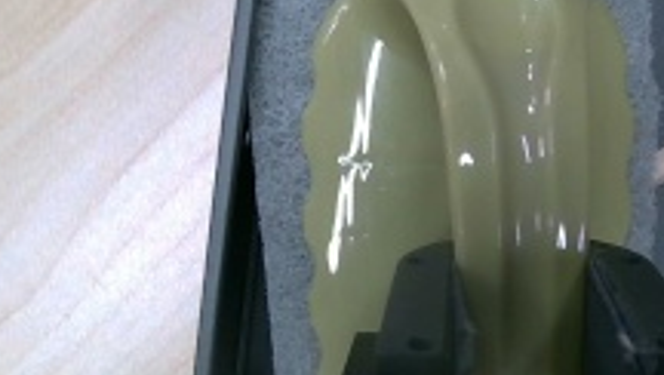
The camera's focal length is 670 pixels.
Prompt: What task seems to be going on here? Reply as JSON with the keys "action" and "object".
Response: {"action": "grasping or placing", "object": "glossy olive-green item with a wavy edge"}

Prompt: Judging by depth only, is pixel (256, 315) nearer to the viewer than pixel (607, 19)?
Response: No.

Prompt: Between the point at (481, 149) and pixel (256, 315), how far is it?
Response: 8.5 cm.

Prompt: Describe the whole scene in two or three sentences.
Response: A glossy olive-green item with a wavy edge and a raised ridge rests on a speckled grey surface inside a dark-rimmed tray or holder. Two black gripper fingers come in from the bottom of the view, one on each side of the raised ridge. A pale wood-grain surface is visible on the left.

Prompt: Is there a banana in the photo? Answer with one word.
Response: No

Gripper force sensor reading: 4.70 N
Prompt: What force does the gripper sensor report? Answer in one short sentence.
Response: The gripper force sensor reads 4.70 N.

